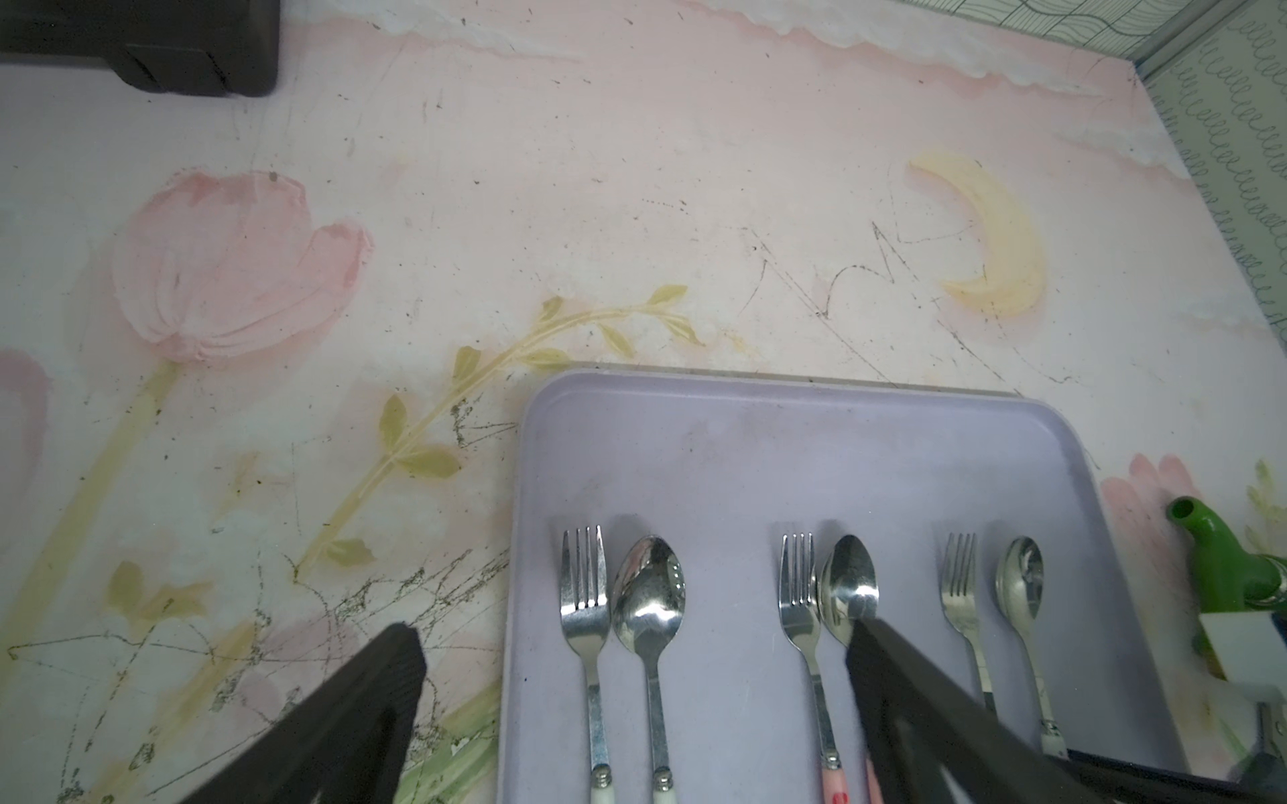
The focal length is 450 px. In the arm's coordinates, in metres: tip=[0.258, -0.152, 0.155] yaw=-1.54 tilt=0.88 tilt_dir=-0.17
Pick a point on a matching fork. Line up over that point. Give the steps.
Matching fork: pixel (583, 573)
Where the gripper would land: (573, 615)
Gap right in the image ≈ 0.005 m
Gap up in the image ≈ 0.018 m
Image right, in the arm's axes = (cos(yaw), sin(yaw)) = (cos(-1.54), sin(-1.54)) = (0.031, -1.000)
Image up, in the arm's axes = (-sin(yaw), cos(yaw)) = (1.000, 0.031)
Move = gap right · image right + gap up · image up = 0.005 · (0.031, -1.000) + 0.018 · (1.000, 0.031) = (0.018, -0.004) m
Target = tip + move = (0.258, -0.152) + (0.018, -0.004) = (0.276, -0.156) m
Distance to move = √(0.018² + (-0.004)²) = 0.018 m
Lined up already (within 0.02 m)? 0.018 < 0.02, so yes
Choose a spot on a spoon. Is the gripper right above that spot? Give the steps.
Spoon: pixel (650, 576)
Where the gripper would land: (573, 615)
Gap right in the image ≈ 0.035 m
Gap up in the image ≈ 0.017 m
Image right, in the arm's axes = (cos(yaw), sin(yaw)) = (cos(-1.54), sin(-1.54)) = (0.031, -1.000)
Image up, in the arm's axes = (-sin(yaw), cos(yaw)) = (1.000, 0.031)
Move = gap right · image right + gap up · image up = 0.035 · (0.031, -1.000) + 0.017 · (1.000, 0.031) = (0.018, -0.034) m
Target = tip + move = (0.258, -0.152) + (0.018, -0.034) = (0.276, -0.186) m
Distance to move = √(0.018² + (-0.034)²) = 0.038 m
Lined up (within 0.02 m)? 0.038 ≥ 0.02, so no
